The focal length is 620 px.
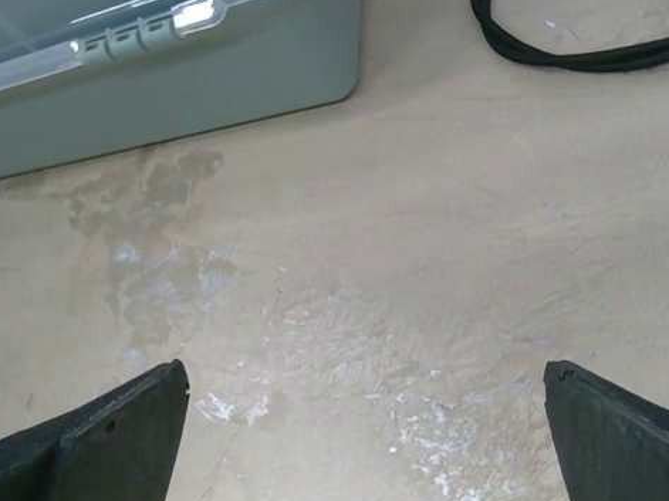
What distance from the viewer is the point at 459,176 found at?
0.331 m

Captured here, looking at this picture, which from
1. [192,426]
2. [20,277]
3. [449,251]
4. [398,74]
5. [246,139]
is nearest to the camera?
[449,251]

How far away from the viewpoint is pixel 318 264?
34.7cm

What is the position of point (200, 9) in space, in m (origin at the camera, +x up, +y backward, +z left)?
(0.112, -0.291, 0.062)

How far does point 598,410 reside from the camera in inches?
4.35

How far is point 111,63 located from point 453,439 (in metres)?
0.254

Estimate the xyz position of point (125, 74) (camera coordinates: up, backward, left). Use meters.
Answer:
(0.097, -0.349, 0.115)

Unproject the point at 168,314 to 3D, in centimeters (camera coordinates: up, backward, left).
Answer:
(-3.8, -37.7, 9.9)

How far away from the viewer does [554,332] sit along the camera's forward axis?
10.96 inches

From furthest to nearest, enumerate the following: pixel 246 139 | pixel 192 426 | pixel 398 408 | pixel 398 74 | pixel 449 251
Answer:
1. pixel 246 139
2. pixel 398 74
3. pixel 192 426
4. pixel 449 251
5. pixel 398 408

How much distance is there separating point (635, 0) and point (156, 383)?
329 mm

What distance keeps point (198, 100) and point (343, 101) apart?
0.088 m

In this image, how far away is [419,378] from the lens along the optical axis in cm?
29.7

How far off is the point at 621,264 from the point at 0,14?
1.080ft

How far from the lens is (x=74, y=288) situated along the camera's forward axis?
41.9cm

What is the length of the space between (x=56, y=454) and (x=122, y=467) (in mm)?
24

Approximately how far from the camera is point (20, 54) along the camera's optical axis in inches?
13.58

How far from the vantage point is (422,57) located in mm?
375

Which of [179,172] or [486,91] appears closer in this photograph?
[486,91]

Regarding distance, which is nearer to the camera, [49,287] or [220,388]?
[220,388]

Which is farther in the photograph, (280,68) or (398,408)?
(280,68)

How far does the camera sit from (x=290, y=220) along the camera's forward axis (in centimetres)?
36.7

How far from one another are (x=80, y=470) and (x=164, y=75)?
0.293m
